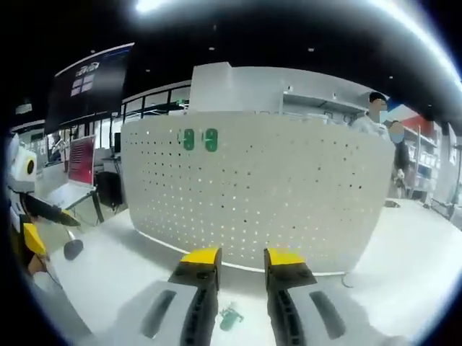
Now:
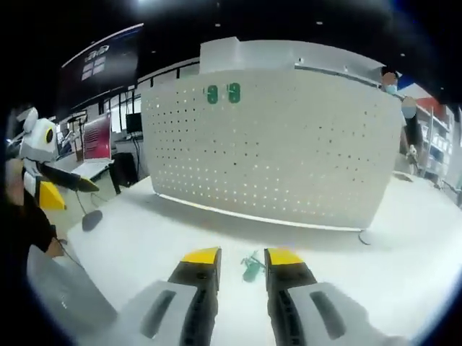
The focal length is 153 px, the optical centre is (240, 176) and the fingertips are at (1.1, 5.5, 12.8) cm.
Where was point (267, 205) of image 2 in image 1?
[247, 248]
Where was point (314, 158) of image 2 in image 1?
[297, 202]
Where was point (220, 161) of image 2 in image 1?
[198, 206]
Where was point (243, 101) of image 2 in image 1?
[221, 149]
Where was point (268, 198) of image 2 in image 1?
[249, 241]
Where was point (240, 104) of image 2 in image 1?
[217, 152]
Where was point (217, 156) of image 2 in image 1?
[195, 200]
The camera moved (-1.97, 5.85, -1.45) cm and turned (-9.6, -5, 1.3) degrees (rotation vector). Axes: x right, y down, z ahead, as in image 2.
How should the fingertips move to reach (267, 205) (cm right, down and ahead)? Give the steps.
Match in image 1: (247, 248)
Lens distortion: too large to triangulate
Depth ~ 37.6 cm
Right of the camera ~ 6.7 cm
Down from the camera ~ 7.3 cm
Offset = (right, down, depth) - fingertips = (6.7, 7.3, 37.6) - (1.1, 5.5, 12.8) = (5.6, 1.8, 24.8) cm
Is that point where the fingertips would close? no
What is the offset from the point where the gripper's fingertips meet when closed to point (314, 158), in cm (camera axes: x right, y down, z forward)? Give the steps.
Match in image 1: (297, 202)
Lens distortion: too large to triangulate
Depth ~ 29.5 cm
Right of the camera ~ 15.5 cm
Down from the camera ~ -4.0 cm
Offset = (right, down, depth) - fingertips = (15.5, -4.0, 29.5) - (1.1, 5.5, 12.8) = (14.4, -9.5, 16.7) cm
Is that point where the fingertips would close? no
